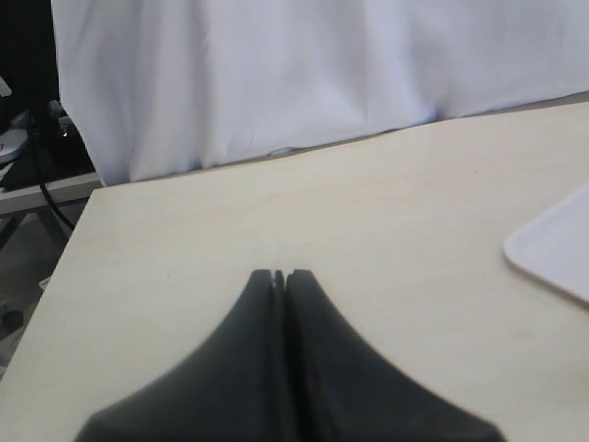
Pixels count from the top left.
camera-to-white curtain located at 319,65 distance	62.8 cm.
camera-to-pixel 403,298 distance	40.1 cm.
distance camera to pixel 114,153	68.2 cm.
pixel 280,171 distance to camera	64.5 cm.
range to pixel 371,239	47.9 cm.
